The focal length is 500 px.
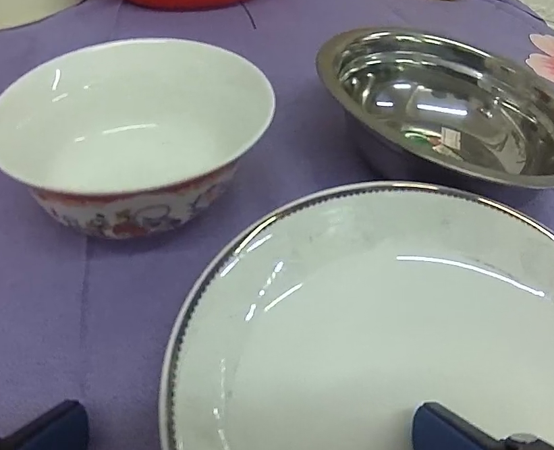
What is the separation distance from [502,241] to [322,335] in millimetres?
83

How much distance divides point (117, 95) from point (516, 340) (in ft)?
0.654

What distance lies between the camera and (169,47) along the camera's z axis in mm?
222

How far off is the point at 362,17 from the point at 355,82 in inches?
7.55

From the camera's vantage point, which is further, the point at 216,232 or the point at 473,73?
the point at 473,73

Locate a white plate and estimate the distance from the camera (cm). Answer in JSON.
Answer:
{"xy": [417, 351], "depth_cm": 16.4}

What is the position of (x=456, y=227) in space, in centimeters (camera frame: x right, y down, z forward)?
(7.0, 0.0, 18.7)

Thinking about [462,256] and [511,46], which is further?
[511,46]

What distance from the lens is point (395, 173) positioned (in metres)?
0.216

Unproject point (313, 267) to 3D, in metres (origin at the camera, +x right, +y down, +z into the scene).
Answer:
(0.013, 0.015, 0.174)

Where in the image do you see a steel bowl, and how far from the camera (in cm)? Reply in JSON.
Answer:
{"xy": [457, 108], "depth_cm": 26.2}

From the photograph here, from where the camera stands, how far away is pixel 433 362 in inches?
6.38

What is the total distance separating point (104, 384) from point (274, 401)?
57mm

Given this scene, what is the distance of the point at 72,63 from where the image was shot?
0.209 metres

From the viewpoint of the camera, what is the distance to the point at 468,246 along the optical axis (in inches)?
7.33

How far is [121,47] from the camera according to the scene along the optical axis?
8.62 inches

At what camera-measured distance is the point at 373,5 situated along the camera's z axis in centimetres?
43.4

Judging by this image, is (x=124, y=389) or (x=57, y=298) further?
(x=57, y=298)

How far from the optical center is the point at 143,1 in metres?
0.383
